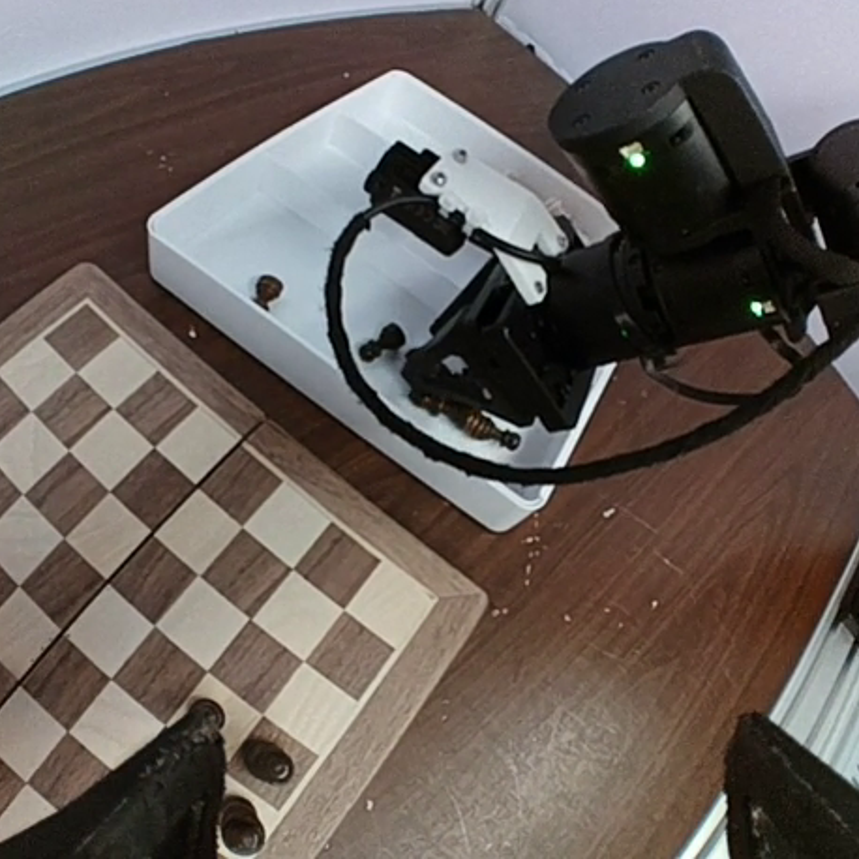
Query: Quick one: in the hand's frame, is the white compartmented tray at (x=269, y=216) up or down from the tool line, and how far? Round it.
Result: 5 cm up
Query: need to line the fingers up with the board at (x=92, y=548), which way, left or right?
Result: Left
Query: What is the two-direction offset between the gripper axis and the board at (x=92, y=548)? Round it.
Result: 17 cm left; 6 cm down
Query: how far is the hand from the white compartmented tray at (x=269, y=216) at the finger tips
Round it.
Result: Approx. 38 cm
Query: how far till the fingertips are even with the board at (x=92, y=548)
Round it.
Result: Approx. 13 cm
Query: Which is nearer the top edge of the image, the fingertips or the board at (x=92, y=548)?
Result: The board at (x=92, y=548)
